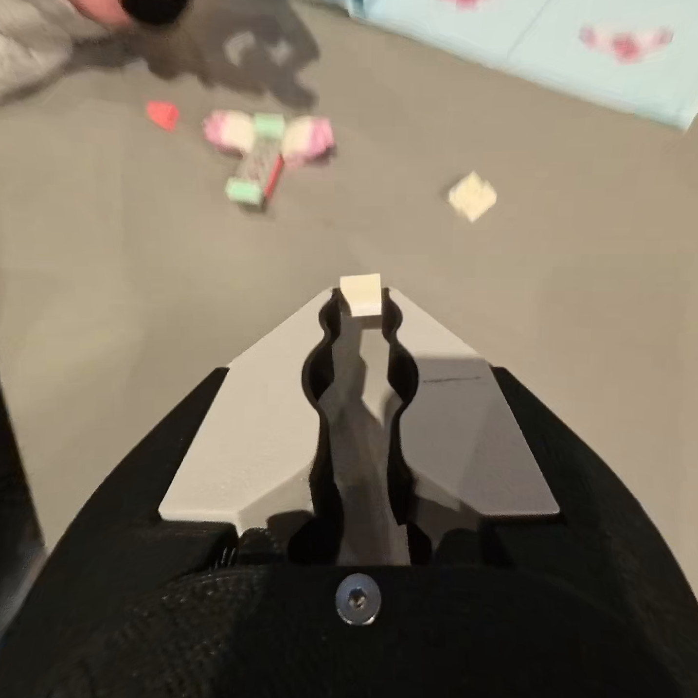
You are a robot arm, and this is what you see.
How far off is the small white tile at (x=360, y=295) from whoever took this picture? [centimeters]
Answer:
15.0 cm.
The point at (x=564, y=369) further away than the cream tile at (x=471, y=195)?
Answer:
No.
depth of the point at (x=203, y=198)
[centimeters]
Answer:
21.1 cm.
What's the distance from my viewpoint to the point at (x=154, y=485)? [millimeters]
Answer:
72 mm.
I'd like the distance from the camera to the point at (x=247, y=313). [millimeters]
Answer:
187 mm.
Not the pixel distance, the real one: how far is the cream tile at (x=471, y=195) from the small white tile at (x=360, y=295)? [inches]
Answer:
3.3 in.
